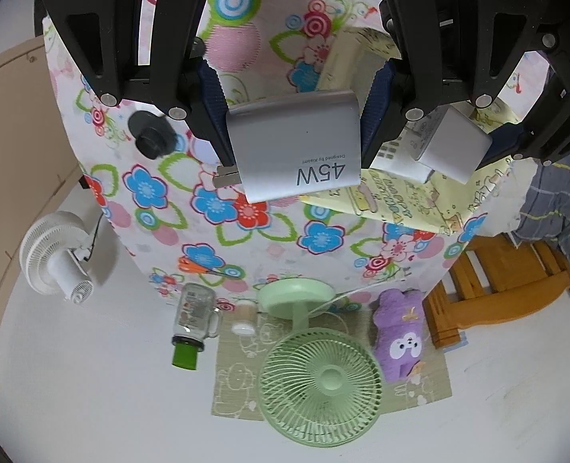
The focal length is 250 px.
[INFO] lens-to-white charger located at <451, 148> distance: 10.7 centimeters.
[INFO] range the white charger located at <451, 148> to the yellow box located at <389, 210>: 12.8 centimeters.
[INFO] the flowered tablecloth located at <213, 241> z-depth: 40.8 centimeters.
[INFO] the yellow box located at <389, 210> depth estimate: 23.2 centimeters.
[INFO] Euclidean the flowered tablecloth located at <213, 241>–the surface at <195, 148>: 18.2 centimeters.
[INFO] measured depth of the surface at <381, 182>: 25.6 centimeters.
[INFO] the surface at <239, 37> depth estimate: 18.3 centimeters.
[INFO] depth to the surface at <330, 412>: 28.6 centimeters.
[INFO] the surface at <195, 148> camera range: 26.8 centimeters.
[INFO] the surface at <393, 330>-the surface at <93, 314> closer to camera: The surface at <393, 330>.
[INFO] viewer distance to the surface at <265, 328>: 59.4 centimeters.
